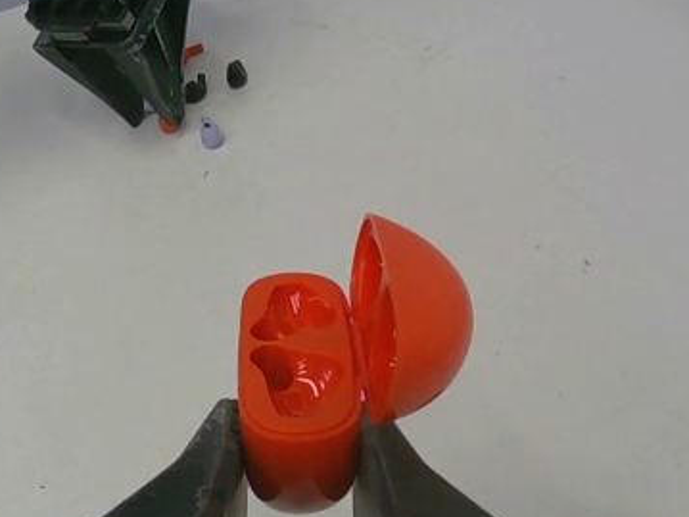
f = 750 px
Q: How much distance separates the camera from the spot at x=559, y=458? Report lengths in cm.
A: Approximately 33.7 cm.
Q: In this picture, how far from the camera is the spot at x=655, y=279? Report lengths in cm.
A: It's about 41.1 cm away.
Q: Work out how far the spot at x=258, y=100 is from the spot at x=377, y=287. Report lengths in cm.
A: My estimate is 42.1 cm.
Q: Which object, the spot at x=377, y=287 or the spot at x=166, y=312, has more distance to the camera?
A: The spot at x=166, y=312 is further.
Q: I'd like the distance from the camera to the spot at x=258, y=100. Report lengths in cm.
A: It's 53.3 cm away.
